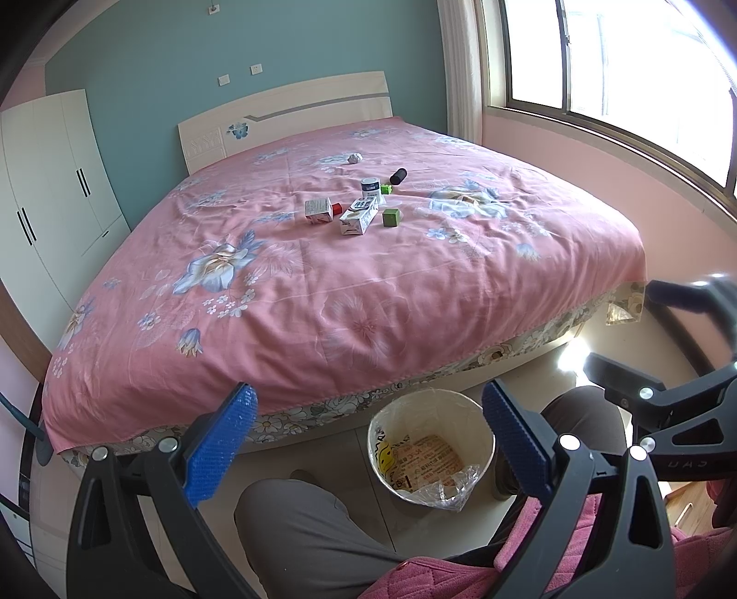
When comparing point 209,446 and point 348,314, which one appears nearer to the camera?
point 209,446

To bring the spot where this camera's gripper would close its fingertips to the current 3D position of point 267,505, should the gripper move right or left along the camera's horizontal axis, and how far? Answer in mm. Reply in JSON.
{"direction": "left", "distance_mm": 129}

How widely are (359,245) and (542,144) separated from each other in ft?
5.370

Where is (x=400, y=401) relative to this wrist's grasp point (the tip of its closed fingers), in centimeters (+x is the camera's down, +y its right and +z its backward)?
(16.4, 5.9, -43.6)

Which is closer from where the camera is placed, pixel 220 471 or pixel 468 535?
pixel 220 471

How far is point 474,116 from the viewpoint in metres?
1.739

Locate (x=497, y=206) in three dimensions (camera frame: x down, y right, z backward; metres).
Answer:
(-0.242, 0.306, -0.608)

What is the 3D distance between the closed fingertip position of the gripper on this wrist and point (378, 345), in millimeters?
302

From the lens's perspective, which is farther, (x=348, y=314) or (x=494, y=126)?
(x=494, y=126)

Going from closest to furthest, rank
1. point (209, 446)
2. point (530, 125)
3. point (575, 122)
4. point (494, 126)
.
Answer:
point (209, 446) → point (575, 122) → point (530, 125) → point (494, 126)

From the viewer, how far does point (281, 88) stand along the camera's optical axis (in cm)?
166.4

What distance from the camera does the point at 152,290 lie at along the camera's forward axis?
20.85 inches

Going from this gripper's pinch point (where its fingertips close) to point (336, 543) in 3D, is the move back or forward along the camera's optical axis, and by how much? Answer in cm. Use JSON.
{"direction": "forward", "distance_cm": 10.2}

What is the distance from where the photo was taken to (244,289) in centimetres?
46.8

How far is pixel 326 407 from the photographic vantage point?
49.1 centimetres

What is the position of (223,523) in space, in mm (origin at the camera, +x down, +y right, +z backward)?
(652, -447, -569)

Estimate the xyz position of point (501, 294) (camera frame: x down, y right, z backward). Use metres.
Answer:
(-0.020, 0.221, -0.447)

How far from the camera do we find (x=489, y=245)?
49.1 cm

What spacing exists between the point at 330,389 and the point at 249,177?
1193 millimetres

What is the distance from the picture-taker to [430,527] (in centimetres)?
56.2

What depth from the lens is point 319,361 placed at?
1.362 feet

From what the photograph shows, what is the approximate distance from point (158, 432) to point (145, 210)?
8.266 feet

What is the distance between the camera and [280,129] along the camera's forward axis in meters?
1.872

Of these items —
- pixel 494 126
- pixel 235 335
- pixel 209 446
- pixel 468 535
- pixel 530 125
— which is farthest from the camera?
pixel 494 126

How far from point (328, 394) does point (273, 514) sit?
0.228 meters

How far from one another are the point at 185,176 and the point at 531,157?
2728mm

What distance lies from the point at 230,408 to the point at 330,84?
2.492 meters
